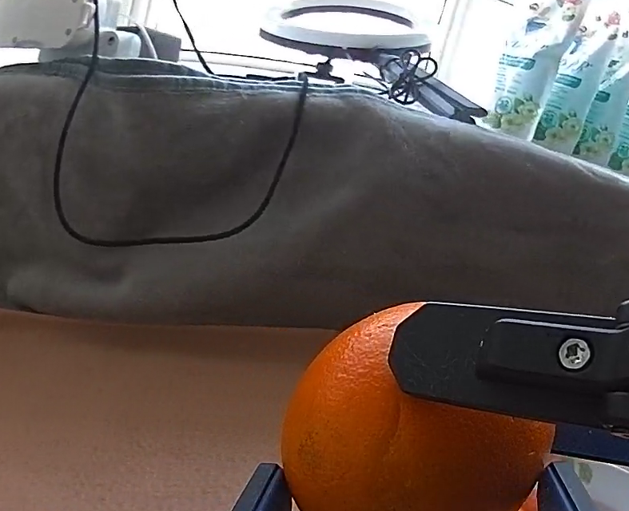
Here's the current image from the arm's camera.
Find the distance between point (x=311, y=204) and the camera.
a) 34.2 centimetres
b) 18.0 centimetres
a) 34.2 centimetres
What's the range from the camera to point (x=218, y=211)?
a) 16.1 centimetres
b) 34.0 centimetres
b) 34.0 centimetres
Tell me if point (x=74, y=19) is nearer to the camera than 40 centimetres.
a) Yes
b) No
a) Yes
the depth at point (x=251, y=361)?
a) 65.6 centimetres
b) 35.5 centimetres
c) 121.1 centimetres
b) 35.5 centimetres
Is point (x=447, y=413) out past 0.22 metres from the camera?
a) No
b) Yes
a) No
